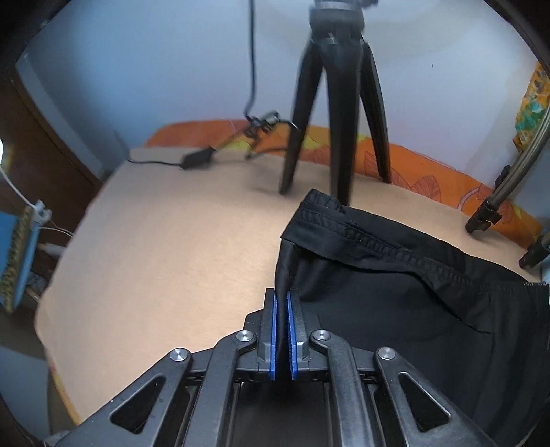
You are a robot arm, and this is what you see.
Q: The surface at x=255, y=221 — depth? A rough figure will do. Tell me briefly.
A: About 20 cm.
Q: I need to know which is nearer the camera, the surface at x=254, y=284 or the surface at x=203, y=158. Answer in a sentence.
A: The surface at x=254, y=284 is nearer.
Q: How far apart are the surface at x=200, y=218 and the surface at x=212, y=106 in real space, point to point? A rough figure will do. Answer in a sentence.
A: It's about 23 cm.
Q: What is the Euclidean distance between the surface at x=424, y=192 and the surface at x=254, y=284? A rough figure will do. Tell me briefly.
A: About 20 cm.
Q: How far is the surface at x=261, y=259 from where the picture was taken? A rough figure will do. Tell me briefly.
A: Around 18 cm.
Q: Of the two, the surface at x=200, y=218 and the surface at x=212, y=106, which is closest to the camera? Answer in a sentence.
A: The surface at x=200, y=218 is the nearer one.
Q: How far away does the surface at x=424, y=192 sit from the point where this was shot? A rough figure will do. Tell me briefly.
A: Around 18 cm.
